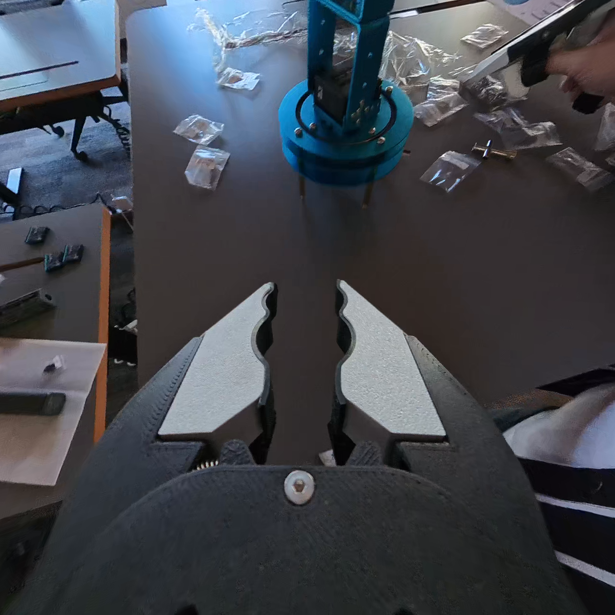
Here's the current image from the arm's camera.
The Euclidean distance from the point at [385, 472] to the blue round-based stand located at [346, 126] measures 24.5 cm.
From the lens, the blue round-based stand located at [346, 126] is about 21.4 cm away.
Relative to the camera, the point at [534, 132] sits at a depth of 31.4 cm.
